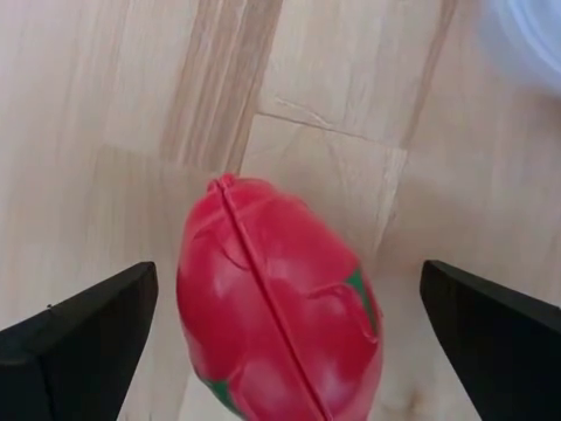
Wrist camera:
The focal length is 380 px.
(1) In a straight line, how far is the red toy fruit at (x=279, y=305) from the fingertips? (in mm) Reply in plain English.
Solution: Roughly 35 mm.
